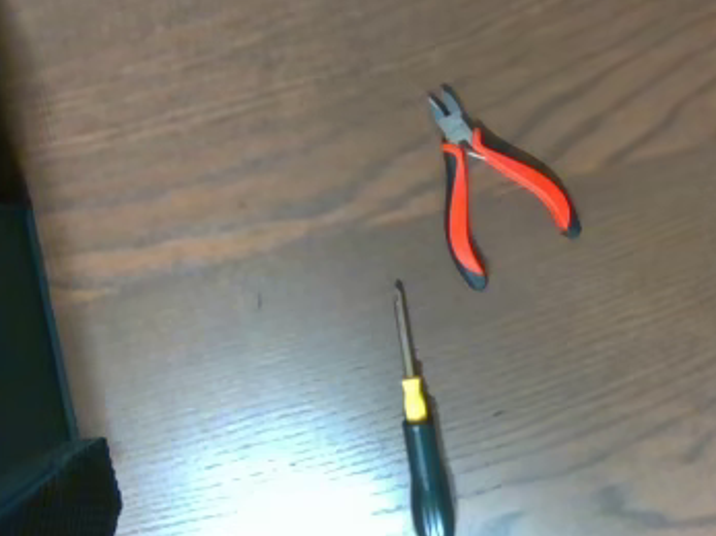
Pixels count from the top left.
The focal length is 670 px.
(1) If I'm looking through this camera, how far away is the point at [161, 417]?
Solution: I'd say 0.391 m.
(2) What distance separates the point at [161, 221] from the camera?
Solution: 0.384 m from the camera.
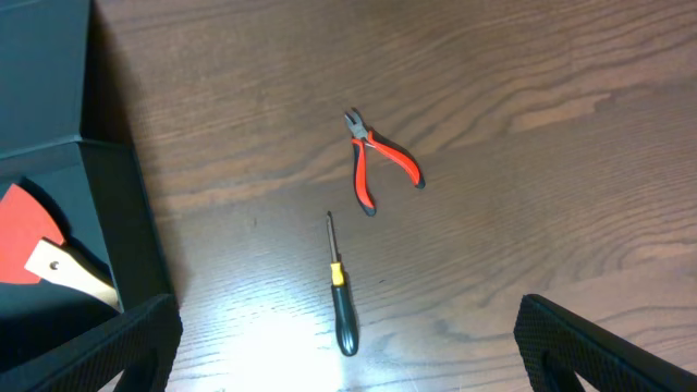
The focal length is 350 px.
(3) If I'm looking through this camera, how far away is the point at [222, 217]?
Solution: I'd say 0.373 m.
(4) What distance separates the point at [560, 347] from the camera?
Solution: 0.077 m from the camera.
